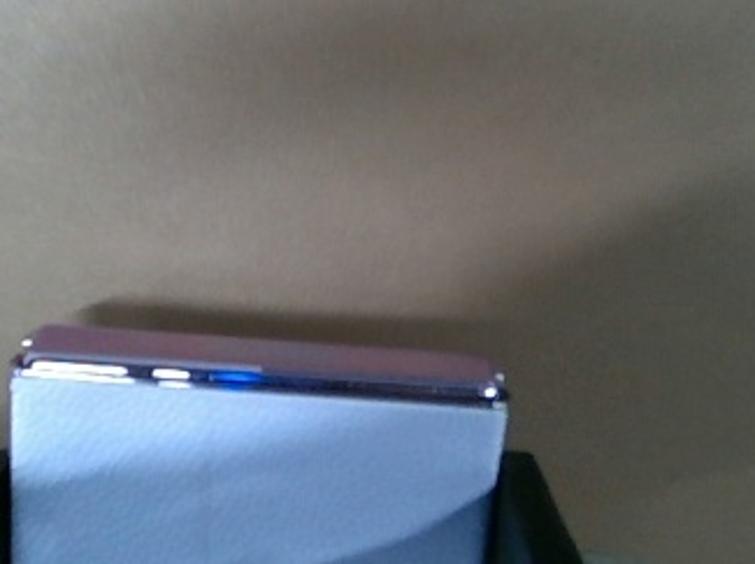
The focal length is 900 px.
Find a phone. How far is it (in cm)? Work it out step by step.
Pixel: (252, 516)
Edge pixels: (13, 518), (487, 522)
Apparent size = √((487 - 13)² + (522 - 518)²) = 474 px
True size ≈ 7.0 cm
Depth = focal length × true size / apparent size = 900 × 7.0 / 474 = 13.3 cm
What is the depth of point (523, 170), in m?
0.15
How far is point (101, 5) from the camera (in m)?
0.14
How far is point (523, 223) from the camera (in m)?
0.15
